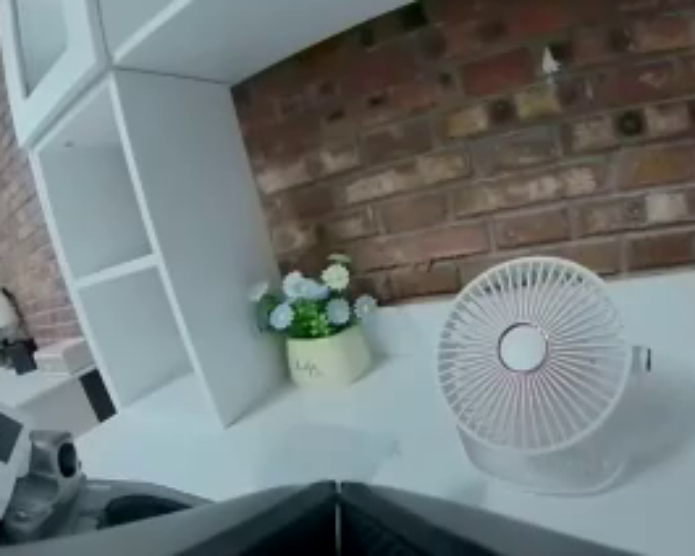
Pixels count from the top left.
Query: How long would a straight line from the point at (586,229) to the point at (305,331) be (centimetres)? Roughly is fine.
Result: Somewhere around 44 centimetres.
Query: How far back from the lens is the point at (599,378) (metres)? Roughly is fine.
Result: Roughly 0.23 metres from the viewpoint.
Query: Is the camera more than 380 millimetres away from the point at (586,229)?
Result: yes
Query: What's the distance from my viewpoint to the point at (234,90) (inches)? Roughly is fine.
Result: About 28 inches.
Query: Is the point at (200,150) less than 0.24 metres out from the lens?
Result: no
